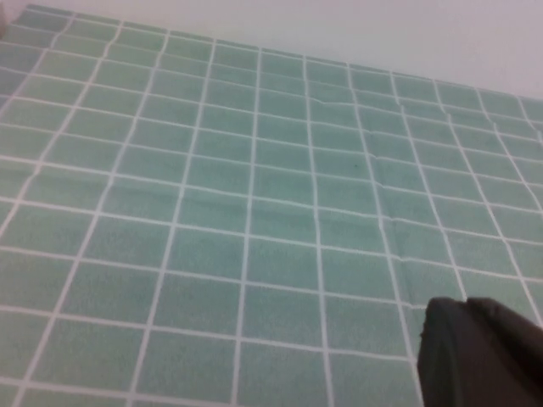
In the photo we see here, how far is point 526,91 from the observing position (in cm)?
60.8

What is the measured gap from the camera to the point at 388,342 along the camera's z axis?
11.82 inches

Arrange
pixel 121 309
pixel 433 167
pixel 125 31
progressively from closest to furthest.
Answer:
pixel 121 309 < pixel 433 167 < pixel 125 31

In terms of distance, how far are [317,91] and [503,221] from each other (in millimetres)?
225

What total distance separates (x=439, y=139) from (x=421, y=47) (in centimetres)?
13.8

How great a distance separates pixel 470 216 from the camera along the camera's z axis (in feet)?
1.354

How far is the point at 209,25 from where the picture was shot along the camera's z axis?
57.5 centimetres

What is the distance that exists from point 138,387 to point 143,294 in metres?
0.057

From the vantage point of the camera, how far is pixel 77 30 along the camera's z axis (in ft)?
1.775

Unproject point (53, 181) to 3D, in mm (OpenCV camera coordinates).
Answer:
(-145, -20, 355)

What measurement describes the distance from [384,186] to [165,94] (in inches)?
8.47

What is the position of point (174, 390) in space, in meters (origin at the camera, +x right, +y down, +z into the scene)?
(-0.045, 0.088, 0.254)

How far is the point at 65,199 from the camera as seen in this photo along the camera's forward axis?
34.4 cm

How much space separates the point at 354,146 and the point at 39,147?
260 mm

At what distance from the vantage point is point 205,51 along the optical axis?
1.829ft

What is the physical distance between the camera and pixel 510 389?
7.6 cm

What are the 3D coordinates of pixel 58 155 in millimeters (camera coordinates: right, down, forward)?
(-151, -40, 379)

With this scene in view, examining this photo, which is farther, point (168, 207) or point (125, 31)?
point (125, 31)

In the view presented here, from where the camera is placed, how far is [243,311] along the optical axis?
0.295 m

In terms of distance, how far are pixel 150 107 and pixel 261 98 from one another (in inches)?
4.34

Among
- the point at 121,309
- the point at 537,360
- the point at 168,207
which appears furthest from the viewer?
the point at 168,207

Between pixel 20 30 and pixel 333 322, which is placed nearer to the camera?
pixel 333 322

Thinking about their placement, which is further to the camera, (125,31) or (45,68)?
(125,31)
